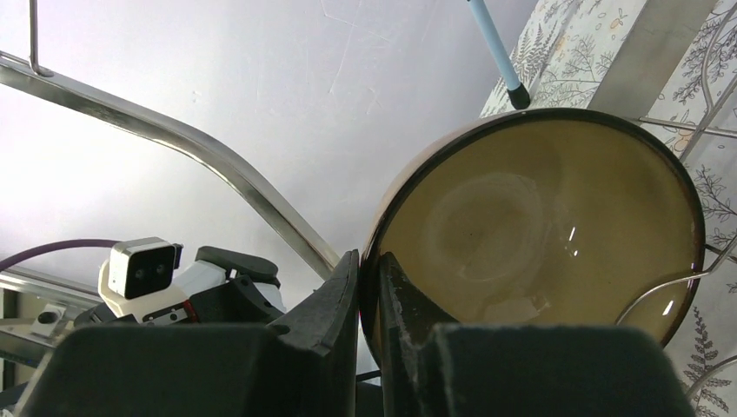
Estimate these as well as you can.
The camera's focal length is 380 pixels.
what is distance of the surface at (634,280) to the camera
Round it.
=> Approximately 0.15 meters.
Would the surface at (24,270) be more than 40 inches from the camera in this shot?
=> No.
